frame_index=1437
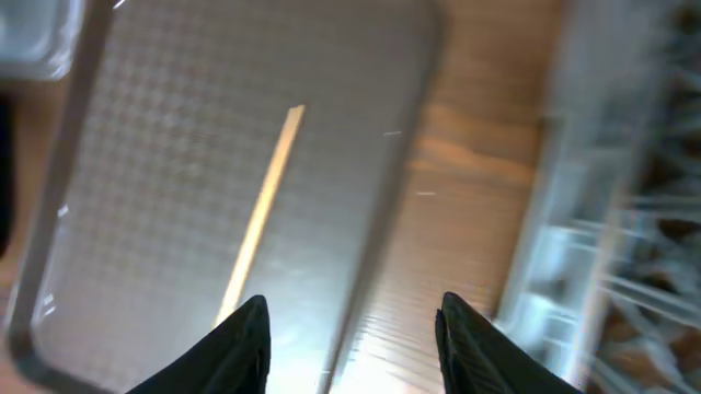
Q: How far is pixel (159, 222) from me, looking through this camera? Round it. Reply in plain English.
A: I'd estimate 30 centimetres.
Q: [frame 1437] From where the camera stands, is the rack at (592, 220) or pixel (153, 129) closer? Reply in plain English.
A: The nearer one is the rack at (592, 220).
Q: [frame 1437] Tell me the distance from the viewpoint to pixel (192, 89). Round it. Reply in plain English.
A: About 30 centimetres from the camera.
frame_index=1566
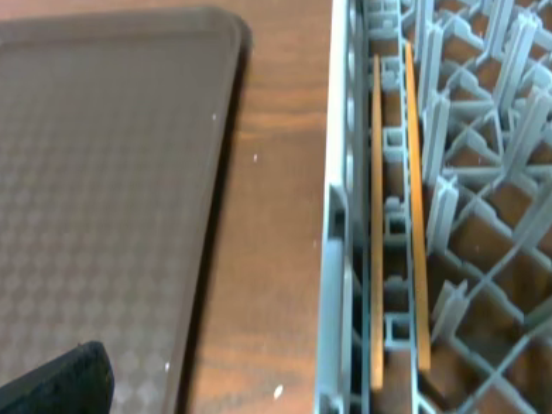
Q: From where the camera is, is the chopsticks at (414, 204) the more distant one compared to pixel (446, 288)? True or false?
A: True
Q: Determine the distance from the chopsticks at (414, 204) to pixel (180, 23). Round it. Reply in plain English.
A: Somewhere around 28 centimetres.
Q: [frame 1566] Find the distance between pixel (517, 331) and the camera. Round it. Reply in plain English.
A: The depth is 25 centimetres.
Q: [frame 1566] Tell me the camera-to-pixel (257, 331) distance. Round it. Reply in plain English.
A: 30 centimetres.
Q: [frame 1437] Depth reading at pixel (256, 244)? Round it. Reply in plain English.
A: About 29 centimetres.
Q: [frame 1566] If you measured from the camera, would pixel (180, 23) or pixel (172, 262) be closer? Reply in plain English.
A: It looks like pixel (172, 262) is nearer.
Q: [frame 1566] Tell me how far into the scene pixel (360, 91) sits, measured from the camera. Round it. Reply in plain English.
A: Roughly 30 centimetres.
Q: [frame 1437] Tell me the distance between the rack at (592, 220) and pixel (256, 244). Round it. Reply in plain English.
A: About 24 centimetres apart.
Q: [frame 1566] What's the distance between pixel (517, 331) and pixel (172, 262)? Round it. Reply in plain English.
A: About 23 centimetres, straight-line.
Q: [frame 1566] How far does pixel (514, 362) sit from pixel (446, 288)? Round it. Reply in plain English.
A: That's roughly 10 centimetres.
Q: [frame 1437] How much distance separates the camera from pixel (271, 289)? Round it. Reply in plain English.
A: I'd estimate 29 centimetres.
